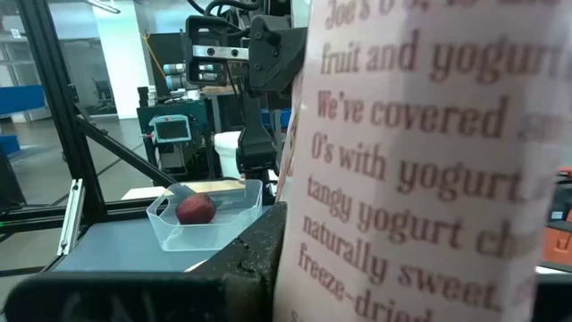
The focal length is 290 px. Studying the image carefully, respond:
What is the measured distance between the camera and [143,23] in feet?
12.845

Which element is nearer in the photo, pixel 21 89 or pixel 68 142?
pixel 68 142

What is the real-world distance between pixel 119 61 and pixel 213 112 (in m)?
2.312

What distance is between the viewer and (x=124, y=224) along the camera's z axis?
615 mm

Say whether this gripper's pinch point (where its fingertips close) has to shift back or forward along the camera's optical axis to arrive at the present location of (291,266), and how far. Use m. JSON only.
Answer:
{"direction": "back", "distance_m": 0.045}

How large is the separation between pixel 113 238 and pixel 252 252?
0.613 metres

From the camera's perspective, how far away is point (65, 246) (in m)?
0.531

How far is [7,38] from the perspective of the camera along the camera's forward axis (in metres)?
3.426

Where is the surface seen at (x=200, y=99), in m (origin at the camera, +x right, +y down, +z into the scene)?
(-0.763, -0.560, 2.541)

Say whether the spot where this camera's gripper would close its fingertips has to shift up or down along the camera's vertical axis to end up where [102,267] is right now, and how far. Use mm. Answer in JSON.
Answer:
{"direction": "down", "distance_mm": 157}

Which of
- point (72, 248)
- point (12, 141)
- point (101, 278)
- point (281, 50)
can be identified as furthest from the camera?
point (12, 141)

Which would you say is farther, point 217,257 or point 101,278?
point 217,257

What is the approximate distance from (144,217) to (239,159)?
0.813 feet

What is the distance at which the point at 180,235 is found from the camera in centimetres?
50.2

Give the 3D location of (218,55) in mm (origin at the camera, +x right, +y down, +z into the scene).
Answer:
(-58, -91, 244)

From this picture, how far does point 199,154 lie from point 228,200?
221.8 cm

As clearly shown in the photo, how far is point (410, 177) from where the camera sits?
0.047 metres

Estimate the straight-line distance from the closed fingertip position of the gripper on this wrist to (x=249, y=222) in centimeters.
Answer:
40.1

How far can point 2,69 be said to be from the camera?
339.1 centimetres

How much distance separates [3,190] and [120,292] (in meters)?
3.493

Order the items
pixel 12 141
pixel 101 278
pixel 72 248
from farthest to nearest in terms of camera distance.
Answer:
1. pixel 12 141
2. pixel 72 248
3. pixel 101 278

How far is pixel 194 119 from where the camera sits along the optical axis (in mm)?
2550

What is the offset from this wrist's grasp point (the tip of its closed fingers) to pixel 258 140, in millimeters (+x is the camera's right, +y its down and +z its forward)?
(-72, -67, 521)

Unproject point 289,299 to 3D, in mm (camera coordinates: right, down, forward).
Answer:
(0, 30, 63)

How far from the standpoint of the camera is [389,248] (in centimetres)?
4.9

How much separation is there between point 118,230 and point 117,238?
34mm
